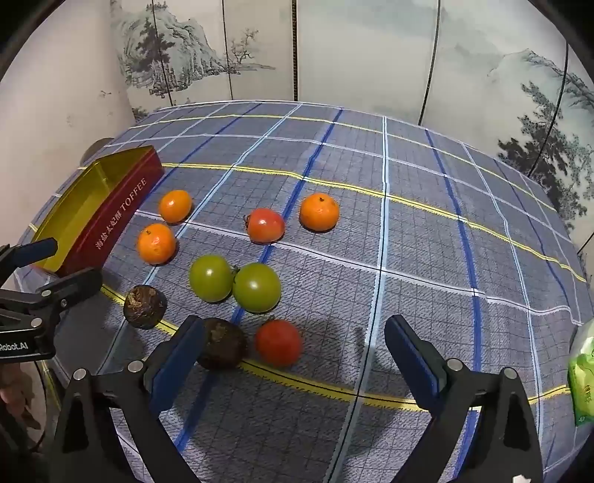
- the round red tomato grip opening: 3.3 cm
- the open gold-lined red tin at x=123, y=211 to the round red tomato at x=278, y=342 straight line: 25.3 cm
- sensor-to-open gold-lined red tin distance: 22.7 cm
